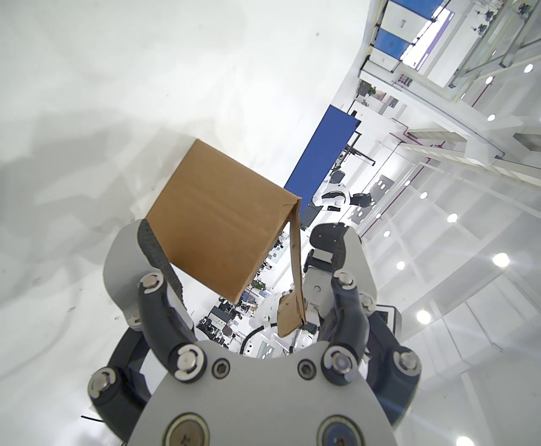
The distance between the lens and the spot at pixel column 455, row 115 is 14.9ft.
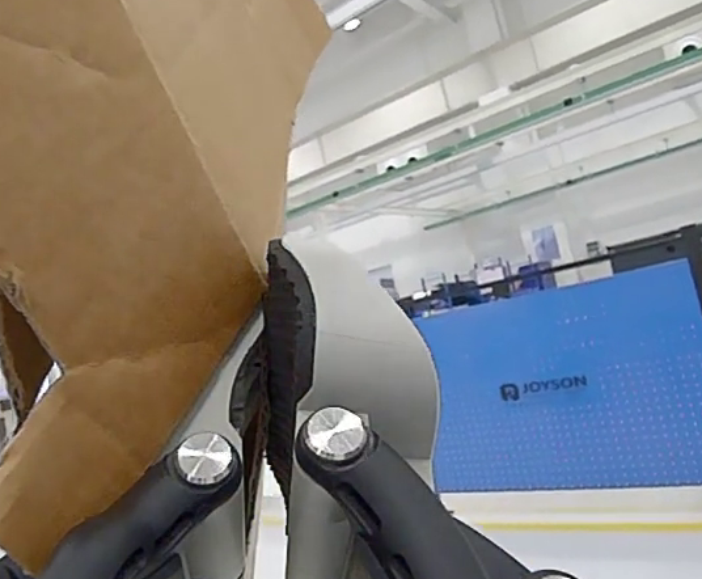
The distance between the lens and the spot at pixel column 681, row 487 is 8.7ft.
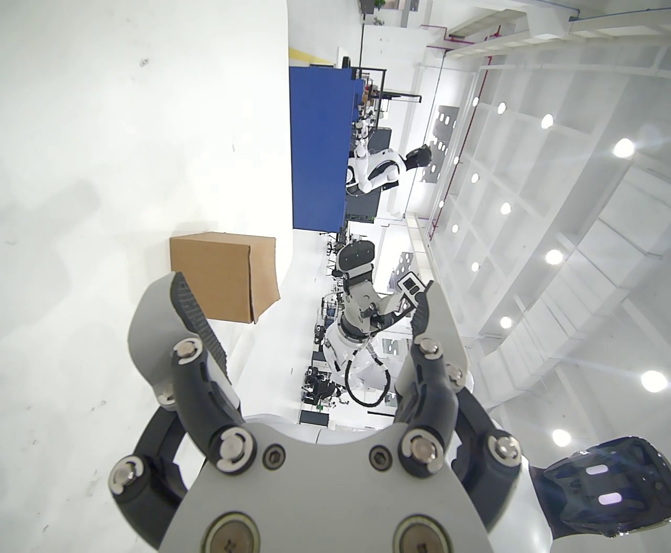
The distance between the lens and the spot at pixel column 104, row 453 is 0.6ft.
